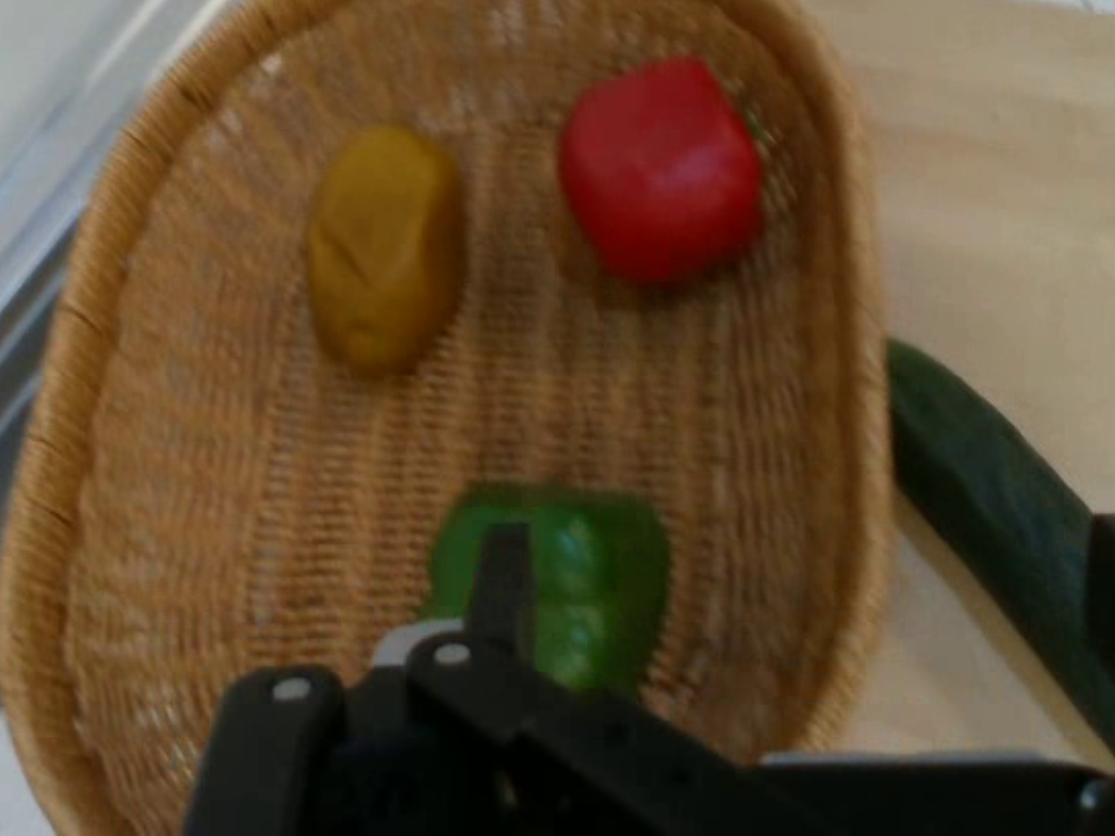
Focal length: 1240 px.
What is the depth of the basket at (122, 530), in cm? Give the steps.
Real span ≈ 26.4 cm
Edge pixels: (51, 356), (879, 306)
Apparent span = sqrt((879 - 51)^2 + (356 - 306)^2) = 830 px
Depth = focal length * real span / apparent span = 1240 * 26.4 / 830 = 39.4 cm
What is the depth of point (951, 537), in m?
0.392
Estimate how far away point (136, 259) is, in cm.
44.0
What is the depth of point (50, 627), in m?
0.387
